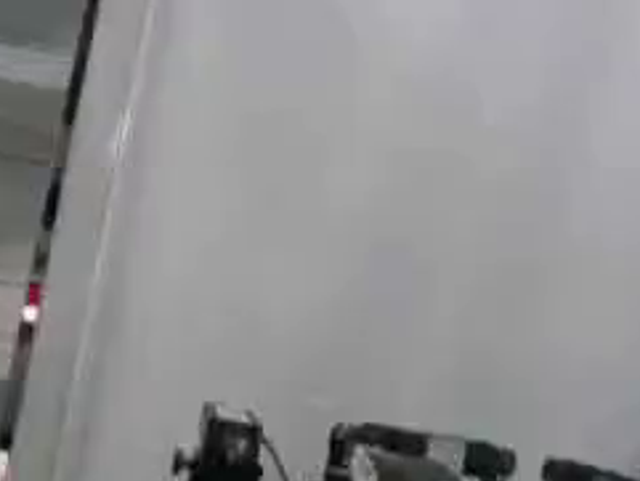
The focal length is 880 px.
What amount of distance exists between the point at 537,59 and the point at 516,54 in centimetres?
4.0

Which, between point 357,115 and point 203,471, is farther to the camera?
point 357,115

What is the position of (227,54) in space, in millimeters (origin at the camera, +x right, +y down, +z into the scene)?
(-171, -331, 1589)

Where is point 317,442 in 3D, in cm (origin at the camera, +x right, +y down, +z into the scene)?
(-0.8, 34.9, 152.8)

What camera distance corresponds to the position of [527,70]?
5.595 ft

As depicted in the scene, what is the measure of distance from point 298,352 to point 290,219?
0.23 meters

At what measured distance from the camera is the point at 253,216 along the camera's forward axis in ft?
5.11

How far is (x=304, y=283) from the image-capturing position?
156.5cm

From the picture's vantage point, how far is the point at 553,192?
1.69 meters

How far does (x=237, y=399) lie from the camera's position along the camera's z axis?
4.928 feet

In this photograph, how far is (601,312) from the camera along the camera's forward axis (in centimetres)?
169.2

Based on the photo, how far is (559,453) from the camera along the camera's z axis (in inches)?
64.95

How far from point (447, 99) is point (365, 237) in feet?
0.97

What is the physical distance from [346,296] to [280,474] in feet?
1.09

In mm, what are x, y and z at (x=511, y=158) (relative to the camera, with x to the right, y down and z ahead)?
(335, -146, 1683)

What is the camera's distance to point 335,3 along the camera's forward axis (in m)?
1.65

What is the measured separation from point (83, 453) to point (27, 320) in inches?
25.27

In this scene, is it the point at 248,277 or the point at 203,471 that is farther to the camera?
the point at 248,277

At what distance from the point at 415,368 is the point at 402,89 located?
19.72 inches

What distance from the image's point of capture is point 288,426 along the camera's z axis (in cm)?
152.1
